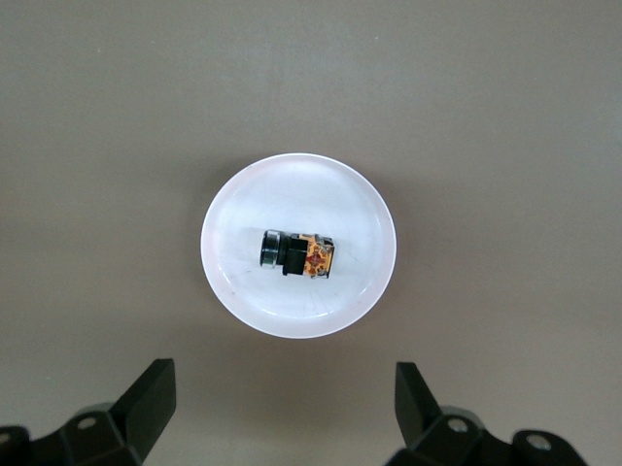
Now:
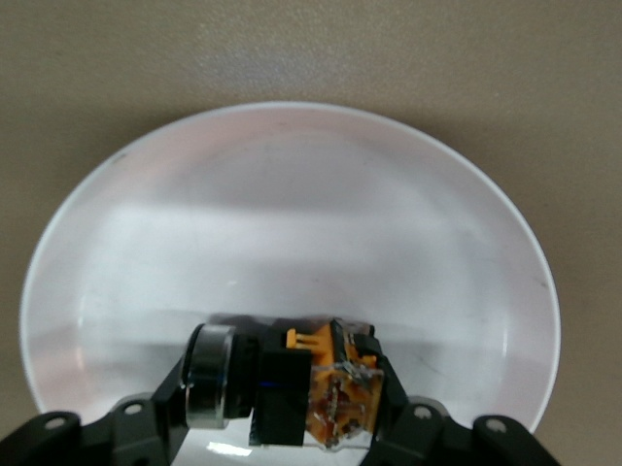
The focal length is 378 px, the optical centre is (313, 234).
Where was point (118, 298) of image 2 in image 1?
[232, 221]
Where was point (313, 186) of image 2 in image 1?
[310, 181]
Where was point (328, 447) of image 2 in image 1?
[311, 277]
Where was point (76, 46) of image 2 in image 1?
[230, 128]
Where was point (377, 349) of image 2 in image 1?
[332, 243]
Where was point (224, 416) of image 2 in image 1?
[275, 263]
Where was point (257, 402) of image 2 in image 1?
[287, 256]
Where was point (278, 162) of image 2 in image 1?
[298, 172]
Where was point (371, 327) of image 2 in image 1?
[330, 238]
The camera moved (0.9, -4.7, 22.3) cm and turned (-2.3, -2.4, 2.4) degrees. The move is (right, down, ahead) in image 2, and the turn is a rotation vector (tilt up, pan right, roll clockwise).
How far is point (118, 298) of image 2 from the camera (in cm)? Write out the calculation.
Match in image 1: (232, 221)
Lens distortion: small
Without the rotation = (232, 221) rotated by (2.3, 2.4, -2.4) degrees = (247, 209)
Disparity in x = 247 - 118 = 129 px
Pixels from centre = 247 - 313 = -66 px
Depth = (focal length · move right - pixels from centre · move ahead) / disparity = (378 · 0.9 - (-66) · 22.3) / 129 = (340.2 - (-1471.8)) / 129 = 1812 / 129 = 14.0 cm
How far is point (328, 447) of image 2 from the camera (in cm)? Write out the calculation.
Match in image 1: (311, 277)
Lens distortion: small
Without the rotation = (311, 277) rotated by (2.3, 2.4, -2.4) degrees = (328, 261)
Disparity in y = 261 - 447 = -186 px
Pixels from centre = 261 - 234 = 27 px
Depth = (focal length · move down - pixels from centre · move ahead) / disparity = (378 · (-4.7) - 27 · 22.3) / (-186) = (-1776.6 - 602.1) / (-186) = -2378.7 / (-186) = 12.8 cm
